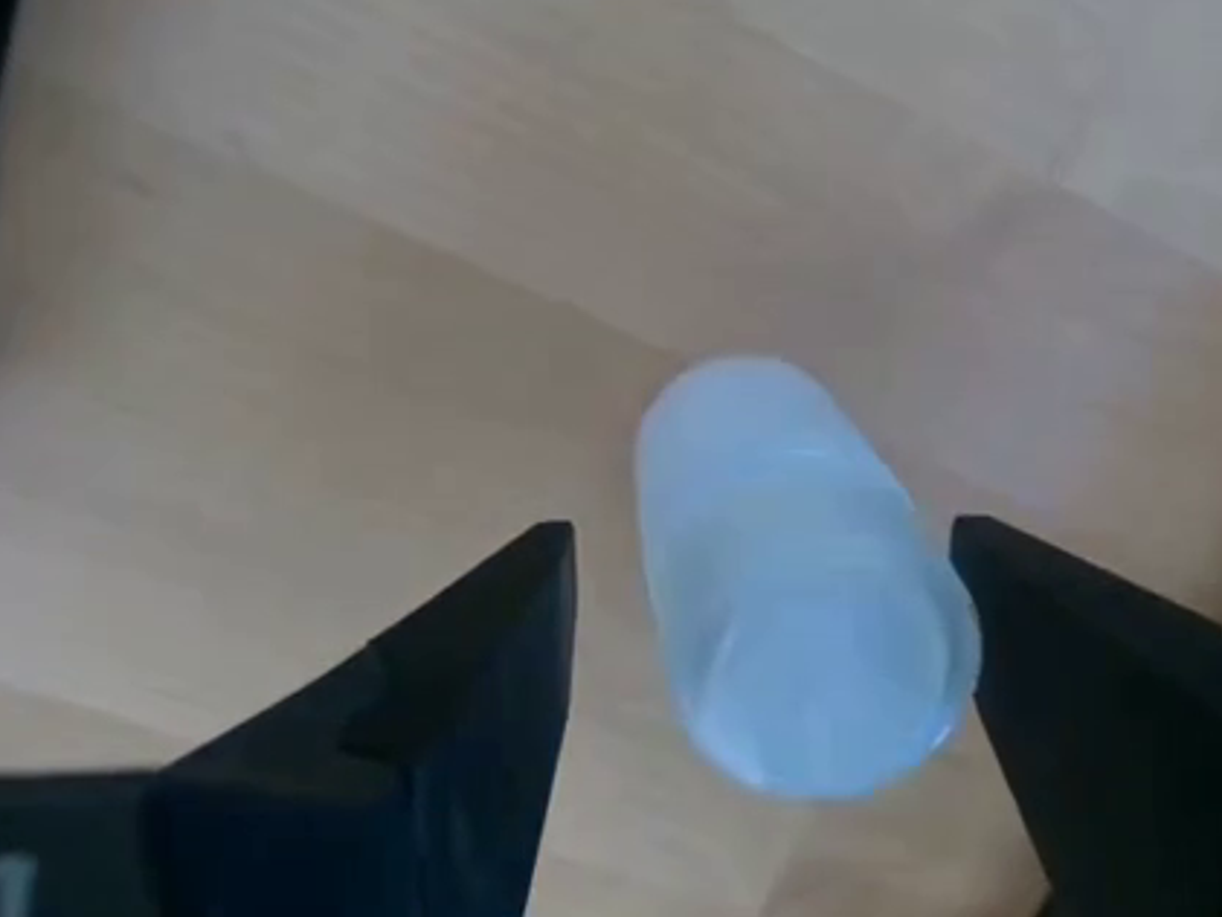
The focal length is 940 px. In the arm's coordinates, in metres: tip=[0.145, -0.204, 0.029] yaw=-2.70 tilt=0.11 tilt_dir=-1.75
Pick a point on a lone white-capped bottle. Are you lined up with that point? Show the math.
Lone white-capped bottle: pixel (796, 581)
Spot straight below the gripper: (773, 555)
Offset right in the picture ~ 0.000 m
Offset up in the picture ~ 0.004 m
Picture right, in the arm's axes = (cos(yaw), sin(yaw)) = (cos(-2.70), sin(-2.70)) = (-0.904, -0.427)
Picture up, in the arm's axes = (-sin(yaw), cos(yaw)) = (0.427, -0.904)
Move = offset right * picture right + offset up * picture up = 0.000 * (-0.904, -0.427) + 0.004 * (0.427, -0.904) = (0.002, -0.004) m
Goal = tip + move = (0.145, -0.204) + (0.002, -0.004) = (0.147, -0.208) m
Distance to move = sqrt(0.002**2 + (-0.004)**2) = 0.004 m
Lined up (within 0.02 m)? 0.004 < 0.02, so yes
